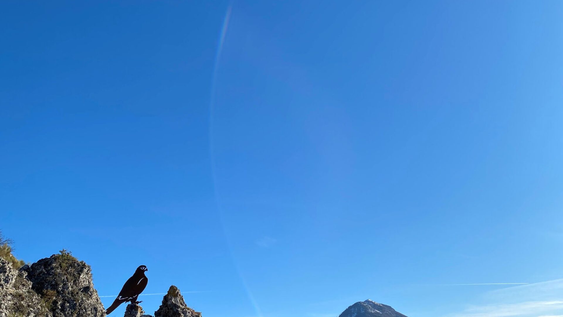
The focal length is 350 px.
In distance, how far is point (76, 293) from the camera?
2314 centimetres

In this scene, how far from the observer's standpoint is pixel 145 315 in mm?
25391

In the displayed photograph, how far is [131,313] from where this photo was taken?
2500cm

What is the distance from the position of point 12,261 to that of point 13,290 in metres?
9.99

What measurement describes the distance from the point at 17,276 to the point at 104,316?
6.40 meters

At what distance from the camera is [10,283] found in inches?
746

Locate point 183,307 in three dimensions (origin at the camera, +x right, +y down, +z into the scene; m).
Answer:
(-7.27, 11.08, 25.80)

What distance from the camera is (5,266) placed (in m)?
19.0

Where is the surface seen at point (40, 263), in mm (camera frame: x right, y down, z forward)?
(-16028, 6958, 23047)

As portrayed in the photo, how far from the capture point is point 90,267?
82.9ft

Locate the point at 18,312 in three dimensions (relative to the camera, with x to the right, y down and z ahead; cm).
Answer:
(-1427, 832, 1883)

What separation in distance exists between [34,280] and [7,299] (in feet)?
12.3

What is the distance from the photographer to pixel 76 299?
22.9 meters

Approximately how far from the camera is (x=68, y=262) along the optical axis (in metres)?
23.8

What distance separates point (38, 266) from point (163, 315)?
889 centimetres

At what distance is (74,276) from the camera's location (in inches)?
926
